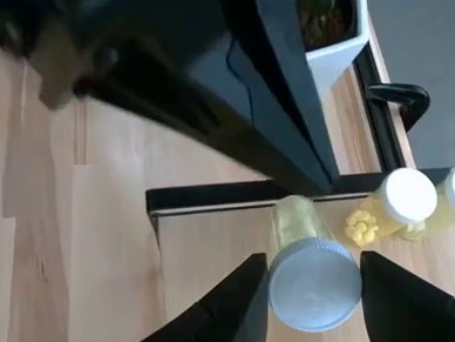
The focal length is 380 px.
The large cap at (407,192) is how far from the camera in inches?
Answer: 7.1 inches
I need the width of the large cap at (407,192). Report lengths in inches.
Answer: 1.0 inches
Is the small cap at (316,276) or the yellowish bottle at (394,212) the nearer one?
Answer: the small cap
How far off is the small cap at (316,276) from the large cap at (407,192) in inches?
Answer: 3.8 inches
